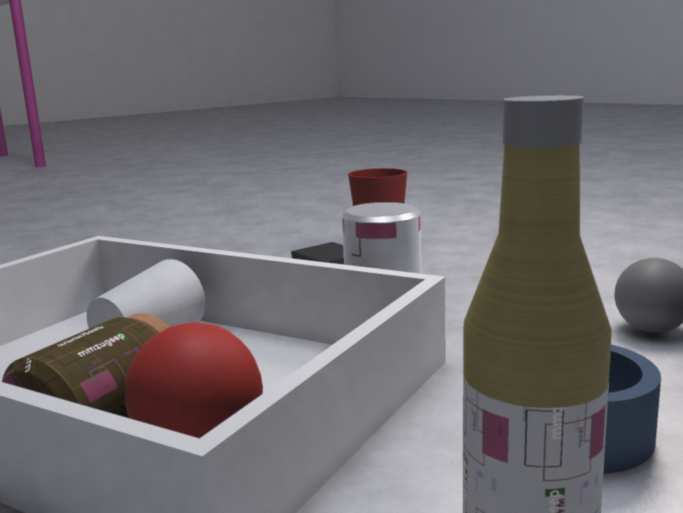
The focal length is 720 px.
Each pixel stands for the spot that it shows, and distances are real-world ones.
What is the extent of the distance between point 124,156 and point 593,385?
198.1cm

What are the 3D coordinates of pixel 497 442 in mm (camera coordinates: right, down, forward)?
(63, 75, 291)

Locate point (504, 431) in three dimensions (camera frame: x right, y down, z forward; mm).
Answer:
(66, 70, 287)

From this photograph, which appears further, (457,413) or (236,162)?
(236,162)

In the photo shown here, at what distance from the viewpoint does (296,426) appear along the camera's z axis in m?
0.401

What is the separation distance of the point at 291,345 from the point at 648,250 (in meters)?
0.510

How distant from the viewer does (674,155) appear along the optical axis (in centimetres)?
165.0

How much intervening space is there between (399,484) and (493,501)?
0.141 metres

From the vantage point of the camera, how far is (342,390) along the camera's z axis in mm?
445

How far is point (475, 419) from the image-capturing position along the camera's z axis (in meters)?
0.299

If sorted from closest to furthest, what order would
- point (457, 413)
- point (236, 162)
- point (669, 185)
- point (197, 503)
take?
point (197, 503), point (457, 413), point (669, 185), point (236, 162)

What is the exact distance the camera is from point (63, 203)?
4.546 feet

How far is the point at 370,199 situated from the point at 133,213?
54.6cm

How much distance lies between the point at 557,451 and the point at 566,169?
4.34 inches

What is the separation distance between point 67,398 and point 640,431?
0.343 m

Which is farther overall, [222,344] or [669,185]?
[669,185]

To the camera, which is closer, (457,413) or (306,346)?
(457,413)

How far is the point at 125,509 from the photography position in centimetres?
37.1

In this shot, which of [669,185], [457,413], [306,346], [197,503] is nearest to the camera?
[197,503]

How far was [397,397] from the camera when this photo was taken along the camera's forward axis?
0.520m

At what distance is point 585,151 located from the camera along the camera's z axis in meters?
1.766

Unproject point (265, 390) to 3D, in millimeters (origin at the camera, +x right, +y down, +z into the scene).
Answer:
(-59, 104, 557)

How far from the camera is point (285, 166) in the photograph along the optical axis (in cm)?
174.7
